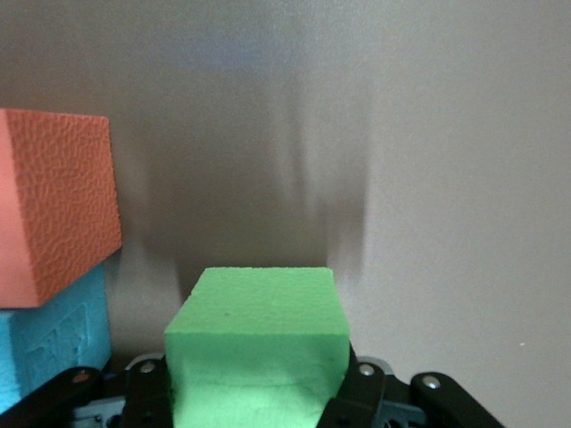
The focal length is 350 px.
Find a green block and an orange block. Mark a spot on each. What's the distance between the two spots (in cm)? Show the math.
Green block: at (256, 338), depth ≈ 10.7 cm
Orange block: at (60, 229), depth ≈ 11.7 cm
Gap in the image plane ≈ 7.6 cm
Depth gap = 11.7 − 10.7 = 1.0 cm
Distance = √(gap in the image plane² + depth gap²) = √(7.6² + 1.0²) = 7.7 cm
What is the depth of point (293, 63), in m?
0.15
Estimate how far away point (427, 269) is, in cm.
17.4
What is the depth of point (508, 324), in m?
0.18
